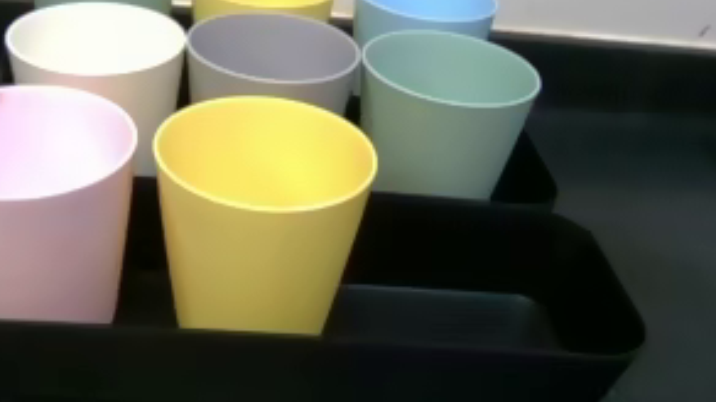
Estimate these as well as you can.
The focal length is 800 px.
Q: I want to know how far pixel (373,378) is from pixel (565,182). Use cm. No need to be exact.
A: ~24 centimetres
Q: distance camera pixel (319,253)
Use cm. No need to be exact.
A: ~27 centimetres
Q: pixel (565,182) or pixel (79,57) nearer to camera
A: pixel (79,57)
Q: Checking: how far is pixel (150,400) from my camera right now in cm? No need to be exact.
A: ~28 centimetres
